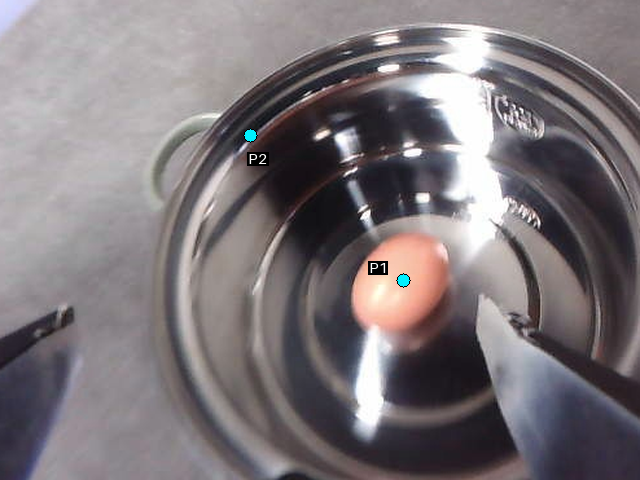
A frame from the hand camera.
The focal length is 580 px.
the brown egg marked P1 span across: 1.8in
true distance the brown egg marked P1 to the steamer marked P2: 4.4in
